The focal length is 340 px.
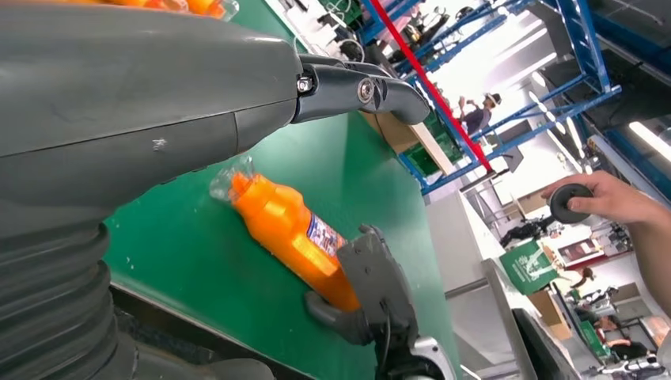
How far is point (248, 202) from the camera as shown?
15.05 inches

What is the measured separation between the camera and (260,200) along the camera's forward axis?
1.264ft

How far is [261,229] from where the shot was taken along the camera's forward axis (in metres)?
0.389
